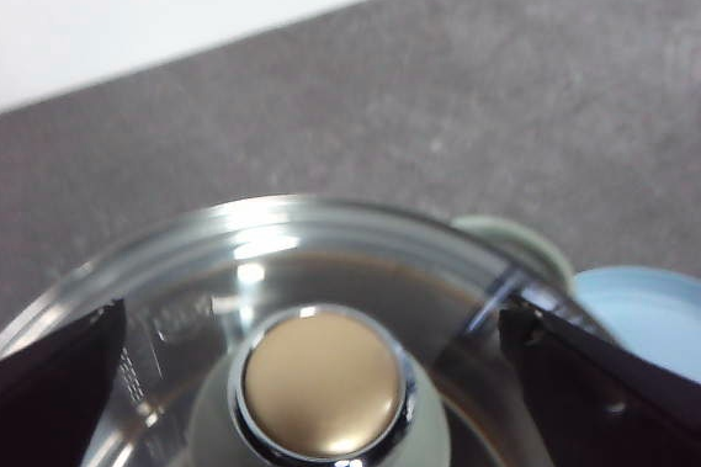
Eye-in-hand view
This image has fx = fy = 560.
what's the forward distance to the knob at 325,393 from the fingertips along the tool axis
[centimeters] 0.7 cm.
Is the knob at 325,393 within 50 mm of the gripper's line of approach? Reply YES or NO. YES.
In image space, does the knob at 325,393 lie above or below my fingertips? Below.
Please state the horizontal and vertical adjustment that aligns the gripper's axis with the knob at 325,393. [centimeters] Right by 0.1 cm / down by 2.1 cm.
